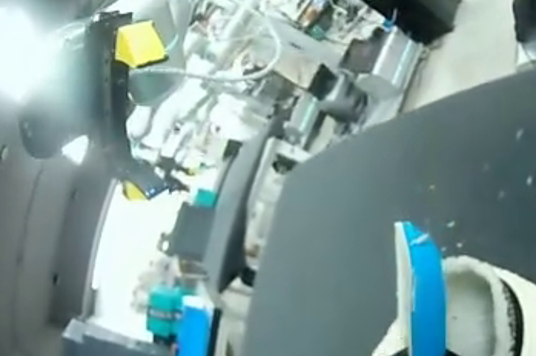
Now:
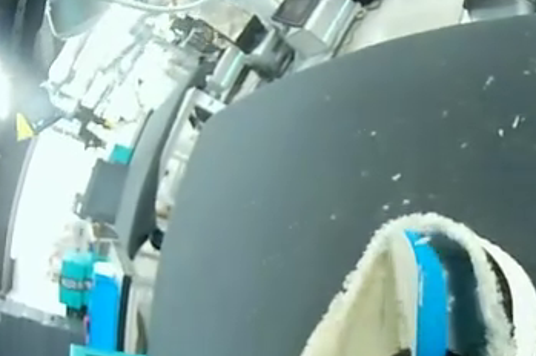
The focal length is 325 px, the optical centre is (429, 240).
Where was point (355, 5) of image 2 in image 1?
[418, 45]
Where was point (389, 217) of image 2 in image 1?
[446, 258]
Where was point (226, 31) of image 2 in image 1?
[297, 79]
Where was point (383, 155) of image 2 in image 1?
[440, 206]
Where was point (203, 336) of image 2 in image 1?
out of view
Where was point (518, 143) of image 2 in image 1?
out of view
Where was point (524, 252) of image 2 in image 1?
out of view
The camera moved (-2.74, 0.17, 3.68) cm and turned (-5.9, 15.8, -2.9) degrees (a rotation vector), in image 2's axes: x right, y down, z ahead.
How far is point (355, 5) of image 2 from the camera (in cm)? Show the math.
In image 1: (418, 45)
Lens distortion: too large to triangulate
Depth ≈ 164.3 cm
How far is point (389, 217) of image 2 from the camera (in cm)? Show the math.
In image 1: (446, 258)
Lens distortion: small
Corrected for the turn = (446, 258) rotated by (5.9, -15.8, 2.9) degrees = (355, 223)
Disparity in x = 355 − 389 = -34 px
Pixels from centre = 355 − 429 = -74 px
Depth = (focal length × move right − pixels from centre × move ahead) / disparity = (325 × (-2.74) − (-74) × 3.68) / (-34) = (-890.5 − (-272.32)) / (-34) = -618.18 / (-34) = 18.2 cm
